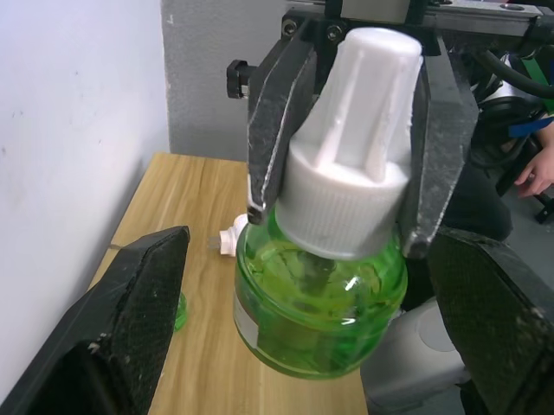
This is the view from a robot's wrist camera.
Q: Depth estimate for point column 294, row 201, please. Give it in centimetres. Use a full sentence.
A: Point column 294, row 201 lies at roughly 7.8 centimetres from the camera.
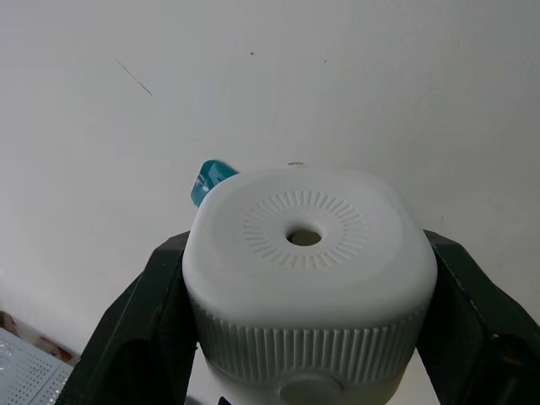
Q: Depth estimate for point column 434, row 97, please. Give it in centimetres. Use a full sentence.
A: Point column 434, row 97 lies at roughly 18.5 centimetres from the camera.
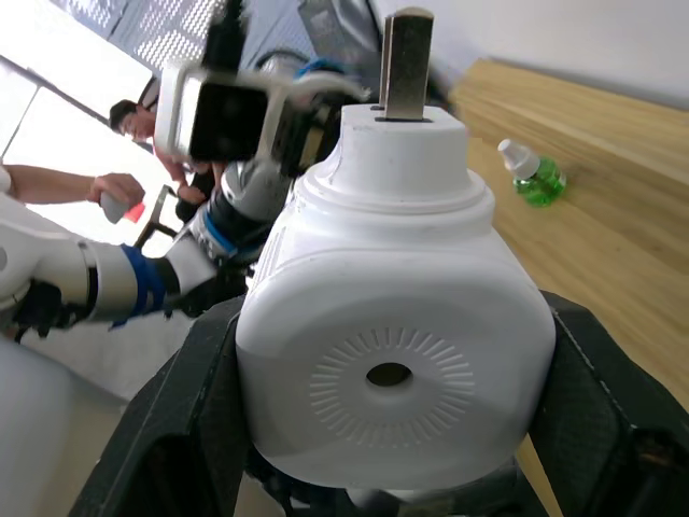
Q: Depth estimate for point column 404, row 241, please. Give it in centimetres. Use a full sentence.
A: Point column 404, row 241 lies at roughly 6.8 centimetres from the camera.
